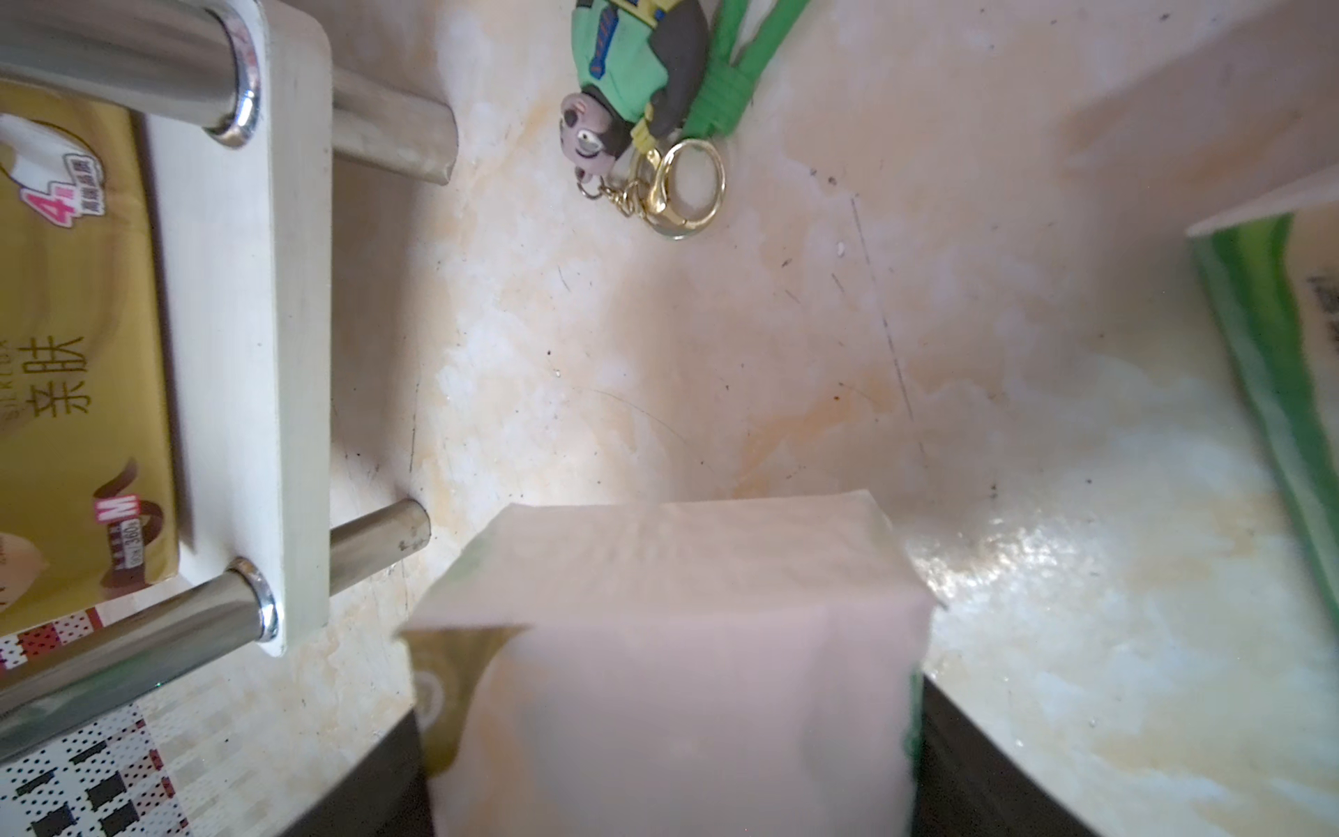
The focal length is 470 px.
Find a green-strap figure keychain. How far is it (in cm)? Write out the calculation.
Location: (662, 82)
Endpoints: (572, 47), (740, 119)
Size in the image = sqrt((740 - 572)**2 + (119 - 47)**2) = 183 px
Actual size ~ 5.2 cm
Depth = focal length * actual size / size in the image = 470 * 5.2 / 183 = 13.4 cm
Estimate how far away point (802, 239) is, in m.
0.133
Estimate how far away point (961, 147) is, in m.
0.114
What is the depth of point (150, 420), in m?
0.164
